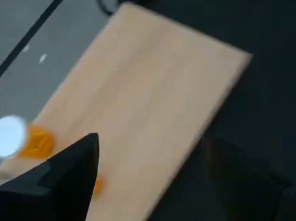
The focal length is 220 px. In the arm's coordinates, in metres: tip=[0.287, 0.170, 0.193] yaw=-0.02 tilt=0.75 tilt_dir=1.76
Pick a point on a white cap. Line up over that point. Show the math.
White cap: pixel (19, 138)
Where the gripper would land: (165, 174)
Offset right in the picture ≈ -0.145 m
Offset up in the picture ≈ 0.033 m
Picture right, in the arm's axes = (cos(yaw), sin(yaw)) = (cos(-0.02), sin(-0.02)) = (1.000, -0.020)
Picture up, in the arm's axes = (-sin(yaw), cos(yaw)) = (0.020, 1.000)
Move = offset right × picture right + offset up × picture up = -0.145 × (1.000, -0.020) + 0.033 × (0.020, 1.000) = (-0.144, 0.036) m
Goal = tip + move = (0.287, 0.170) + (-0.144, 0.036) = (0.143, 0.206) m
Length of the move = √((-0.144)² + 0.036²) = 0.148 m
Lined up already (within 0.02 m)? 0.148 ≥ 0.02, so no
